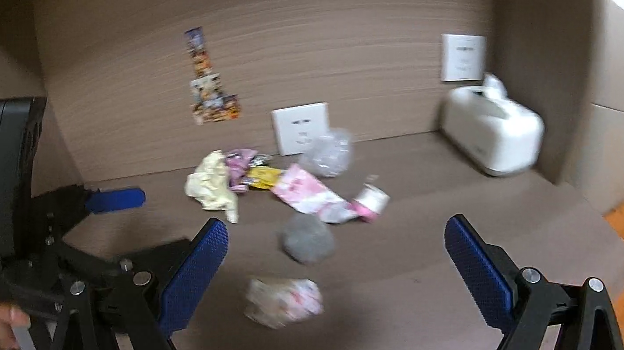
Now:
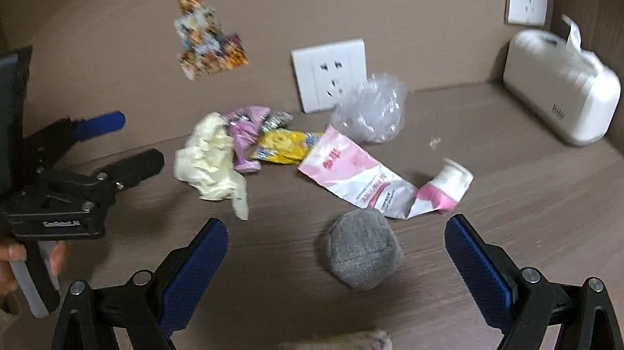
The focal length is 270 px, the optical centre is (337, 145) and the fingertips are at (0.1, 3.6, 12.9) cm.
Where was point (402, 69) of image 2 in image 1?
[358, 123]
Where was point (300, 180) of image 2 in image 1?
[273, 200]
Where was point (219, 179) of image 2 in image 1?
[218, 195]
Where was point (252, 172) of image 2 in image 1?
[241, 193]
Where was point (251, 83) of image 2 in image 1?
[244, 132]
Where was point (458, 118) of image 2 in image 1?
[398, 159]
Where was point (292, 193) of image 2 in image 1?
[267, 208]
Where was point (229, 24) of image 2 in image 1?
[230, 86]
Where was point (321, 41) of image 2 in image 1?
[296, 103]
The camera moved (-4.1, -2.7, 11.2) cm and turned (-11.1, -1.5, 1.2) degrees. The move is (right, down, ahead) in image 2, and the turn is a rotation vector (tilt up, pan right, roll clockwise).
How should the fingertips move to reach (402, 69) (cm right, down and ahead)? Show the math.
Same point in image 1: (358, 123)
Lens distortion: too large to triangulate
Depth by eye: about 32.8 cm
Right of the camera: about 8.4 cm
Down from the camera: about -9.7 cm
From the fingertips = (right, down, depth) - fingertips = (8.4, -9.7, 32.8) - (0.1, 3.6, 12.9) = (8.3, -13.3, 19.9) cm
Would the fingertips close on that exact spot? no
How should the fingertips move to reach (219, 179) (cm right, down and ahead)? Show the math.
Same point in image 1: (218, 195)
Lens distortion: too large to triangulate
Depth by eye: about 24.1 cm
Right of the camera: about -11.3 cm
Down from the camera: about 3.3 cm
From the fingertips = (right, down, depth) - fingertips = (-11.3, 3.3, 24.1) - (0.1, 3.6, 12.9) = (-11.4, -0.3, 11.2) cm
Would the fingertips close on that exact spot? no
